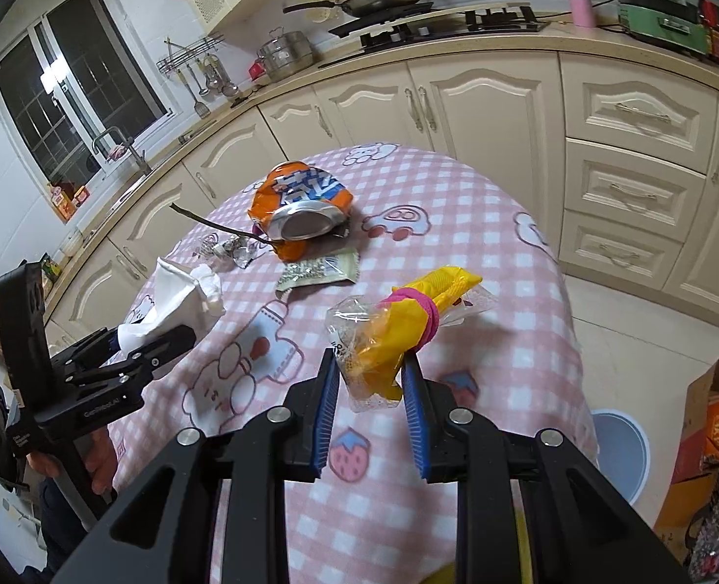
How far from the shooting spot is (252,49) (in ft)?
4.64

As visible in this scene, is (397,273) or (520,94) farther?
(520,94)

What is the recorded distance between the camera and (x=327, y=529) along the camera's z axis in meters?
0.13

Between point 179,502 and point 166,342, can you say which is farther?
point 166,342

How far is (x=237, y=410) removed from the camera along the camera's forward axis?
0.660ft

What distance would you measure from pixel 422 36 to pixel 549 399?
911 millimetres

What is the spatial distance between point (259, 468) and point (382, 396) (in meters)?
0.07

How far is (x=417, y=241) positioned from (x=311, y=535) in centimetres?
22.1

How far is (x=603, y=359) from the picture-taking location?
67.1 cm

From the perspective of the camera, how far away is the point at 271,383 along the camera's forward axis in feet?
0.67

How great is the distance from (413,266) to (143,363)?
0.661 ft

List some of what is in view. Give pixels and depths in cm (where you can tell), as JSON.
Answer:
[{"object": "pink band", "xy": [431, 313]}, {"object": "pale green wrapper", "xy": [320, 273], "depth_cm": 24.2}, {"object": "cup", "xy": [183, 295], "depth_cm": 17.8}, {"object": "thin twig", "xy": [212, 224]}, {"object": "round blue-grey lid", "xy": [619, 447]}, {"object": "can", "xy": [300, 202]}]

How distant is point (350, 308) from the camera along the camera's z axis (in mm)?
128

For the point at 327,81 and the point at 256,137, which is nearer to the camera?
the point at 327,81

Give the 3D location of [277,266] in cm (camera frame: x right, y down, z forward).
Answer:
(-8.2, -2.5, 29.4)

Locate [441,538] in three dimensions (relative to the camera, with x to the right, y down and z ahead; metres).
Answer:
(0.038, 0.120, 0.106)

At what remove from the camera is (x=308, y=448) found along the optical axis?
0.240 feet

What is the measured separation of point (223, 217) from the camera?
0.45 metres
